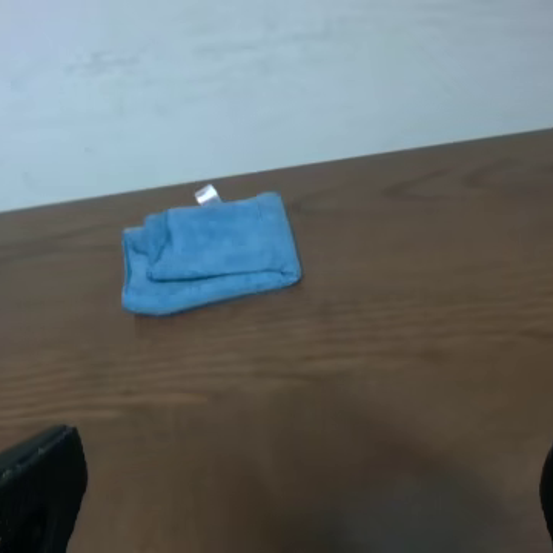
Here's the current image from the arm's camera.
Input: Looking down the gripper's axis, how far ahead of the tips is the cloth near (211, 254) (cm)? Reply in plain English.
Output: 34.8 centimeters from the fingertips.
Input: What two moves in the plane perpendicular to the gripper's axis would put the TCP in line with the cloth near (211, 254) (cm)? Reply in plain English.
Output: Move the gripper 9.0 centimeters to the left and 11.0 centimeters down.
